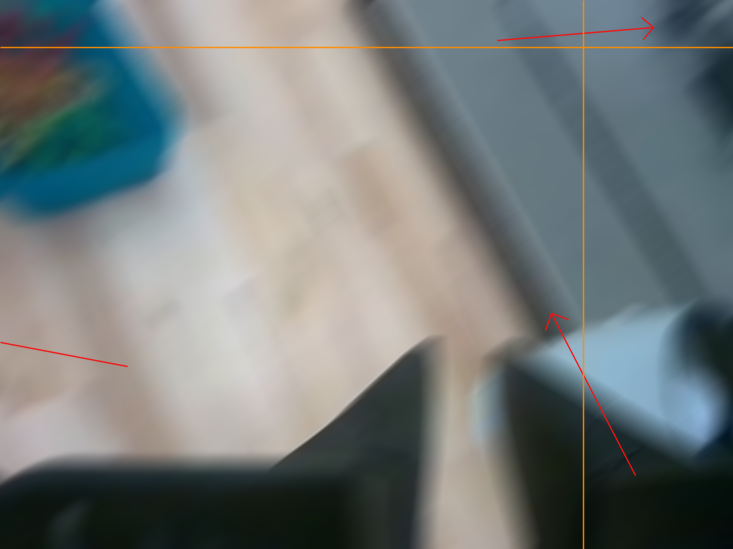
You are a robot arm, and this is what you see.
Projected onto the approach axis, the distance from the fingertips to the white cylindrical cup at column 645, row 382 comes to 16.4 cm.
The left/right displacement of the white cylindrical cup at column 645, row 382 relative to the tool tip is 12.7 cm right.
